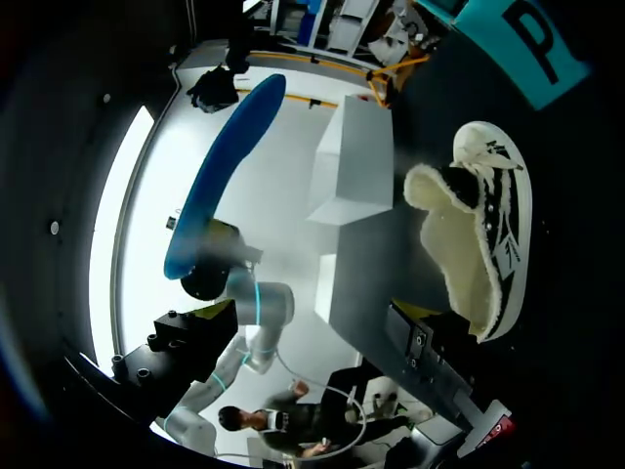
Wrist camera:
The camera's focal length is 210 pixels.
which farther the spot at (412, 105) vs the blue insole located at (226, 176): the spot at (412, 105)
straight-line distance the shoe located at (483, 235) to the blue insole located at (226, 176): 22 centimetres
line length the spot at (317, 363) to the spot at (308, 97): 267 centimetres
